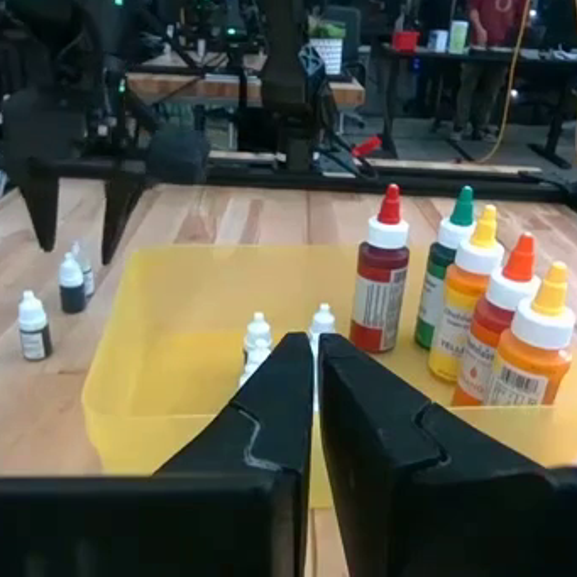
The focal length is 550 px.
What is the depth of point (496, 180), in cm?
78.6
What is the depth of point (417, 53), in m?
4.010
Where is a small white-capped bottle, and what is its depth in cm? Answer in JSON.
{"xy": [34, 339], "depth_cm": 37.0}
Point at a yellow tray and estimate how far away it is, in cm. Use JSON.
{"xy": [159, 388], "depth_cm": 35.6}
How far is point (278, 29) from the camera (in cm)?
64.0
